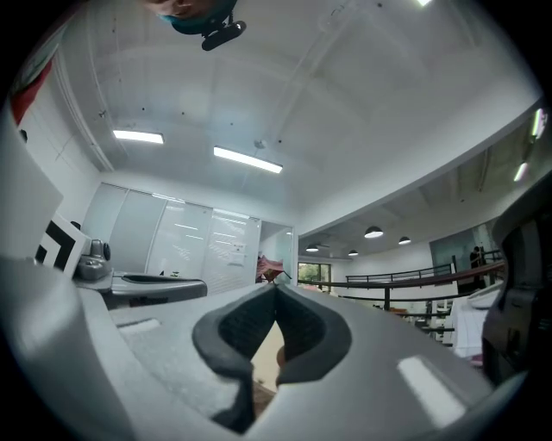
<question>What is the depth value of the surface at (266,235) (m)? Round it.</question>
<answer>3.42 m</answer>
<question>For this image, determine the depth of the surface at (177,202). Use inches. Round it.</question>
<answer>100 in</answer>
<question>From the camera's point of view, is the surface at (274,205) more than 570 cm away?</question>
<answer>no</answer>
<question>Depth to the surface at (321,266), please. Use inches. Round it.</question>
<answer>286 in</answer>
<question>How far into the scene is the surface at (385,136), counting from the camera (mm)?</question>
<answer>1540 mm</answer>
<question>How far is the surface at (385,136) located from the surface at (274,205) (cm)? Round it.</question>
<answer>290 cm</answer>
